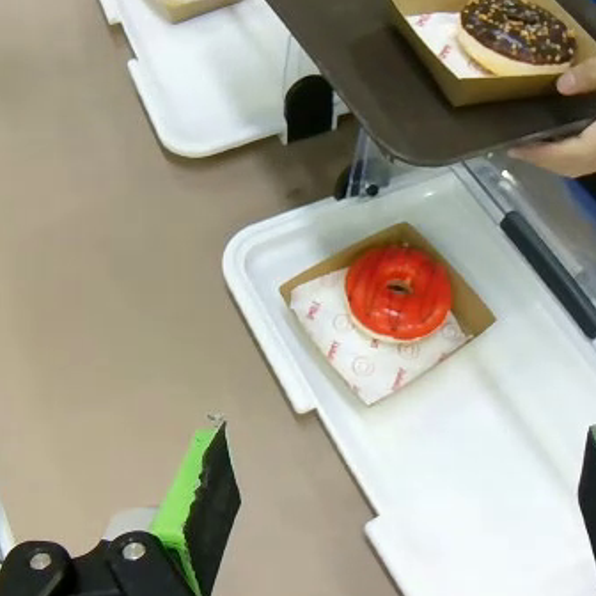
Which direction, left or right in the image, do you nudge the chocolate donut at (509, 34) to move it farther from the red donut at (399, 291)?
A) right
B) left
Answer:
A
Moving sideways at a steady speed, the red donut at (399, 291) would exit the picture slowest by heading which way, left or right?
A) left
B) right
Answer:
A
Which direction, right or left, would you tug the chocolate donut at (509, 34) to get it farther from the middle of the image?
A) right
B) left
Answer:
A
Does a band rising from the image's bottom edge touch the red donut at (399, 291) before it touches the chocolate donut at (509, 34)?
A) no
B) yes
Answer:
B
